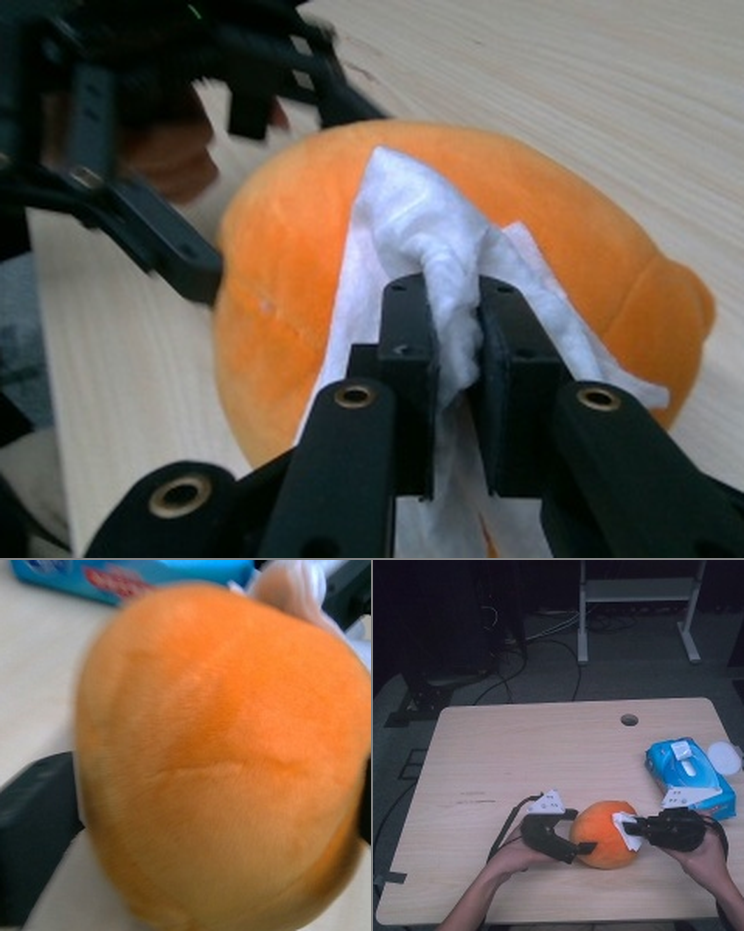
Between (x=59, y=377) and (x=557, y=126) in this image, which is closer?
(x=59, y=377)

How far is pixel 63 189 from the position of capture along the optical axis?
0.152 metres

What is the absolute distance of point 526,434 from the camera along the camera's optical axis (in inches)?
2.82

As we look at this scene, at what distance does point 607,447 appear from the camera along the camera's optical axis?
2.20 inches

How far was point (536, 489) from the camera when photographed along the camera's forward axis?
0.241 ft

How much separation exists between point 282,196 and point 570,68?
0.927ft

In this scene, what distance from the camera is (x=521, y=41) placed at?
1.196 ft

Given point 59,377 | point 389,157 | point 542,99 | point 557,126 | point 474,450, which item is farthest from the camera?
point 542,99

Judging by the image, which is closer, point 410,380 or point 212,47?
point 410,380

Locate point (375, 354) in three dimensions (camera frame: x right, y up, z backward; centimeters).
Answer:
(0.1, -1.2, -8.3)

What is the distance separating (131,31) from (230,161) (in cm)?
17.9

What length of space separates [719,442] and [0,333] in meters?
1.638

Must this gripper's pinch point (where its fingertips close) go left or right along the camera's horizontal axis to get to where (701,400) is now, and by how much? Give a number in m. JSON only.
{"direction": "right", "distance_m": 0.101}

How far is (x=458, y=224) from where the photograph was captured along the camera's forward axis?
0.099 m

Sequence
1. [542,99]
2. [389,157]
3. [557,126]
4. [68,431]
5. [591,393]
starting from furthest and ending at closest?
[542,99] → [557,126] → [68,431] → [389,157] → [591,393]

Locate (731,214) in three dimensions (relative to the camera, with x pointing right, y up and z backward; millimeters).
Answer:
(162, 29, -218)

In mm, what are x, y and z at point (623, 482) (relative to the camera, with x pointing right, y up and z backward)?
(26, -21, -51)

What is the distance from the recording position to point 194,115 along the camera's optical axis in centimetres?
21.4

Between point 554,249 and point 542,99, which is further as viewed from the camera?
point 542,99

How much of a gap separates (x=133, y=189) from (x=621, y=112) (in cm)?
26.2

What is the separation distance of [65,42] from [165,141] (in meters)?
0.049

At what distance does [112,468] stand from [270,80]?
172mm

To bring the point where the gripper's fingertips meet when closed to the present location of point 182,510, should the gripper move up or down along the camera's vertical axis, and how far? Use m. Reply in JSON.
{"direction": "down", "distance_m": 0.018}

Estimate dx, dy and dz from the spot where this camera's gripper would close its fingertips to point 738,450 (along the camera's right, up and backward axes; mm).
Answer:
(105, -49, -46)

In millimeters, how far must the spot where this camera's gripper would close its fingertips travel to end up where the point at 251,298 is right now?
47

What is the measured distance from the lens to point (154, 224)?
14.1cm

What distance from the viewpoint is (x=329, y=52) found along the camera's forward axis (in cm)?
21.0
